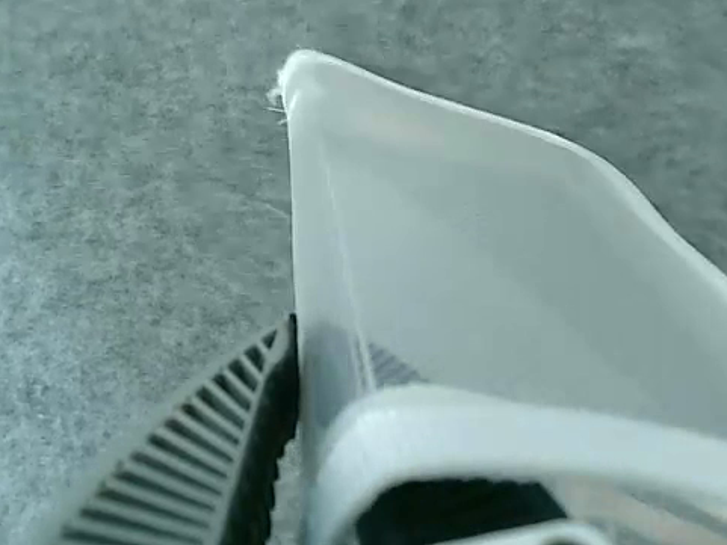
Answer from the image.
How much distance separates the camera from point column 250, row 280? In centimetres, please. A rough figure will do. 27 cm.
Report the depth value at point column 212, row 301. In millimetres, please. 266 mm.
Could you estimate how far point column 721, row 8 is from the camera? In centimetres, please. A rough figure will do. 29 cm.
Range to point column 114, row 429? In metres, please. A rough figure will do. 0.25 m.
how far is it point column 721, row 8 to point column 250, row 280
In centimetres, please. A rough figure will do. 23 cm.
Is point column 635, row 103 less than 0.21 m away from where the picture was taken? No.
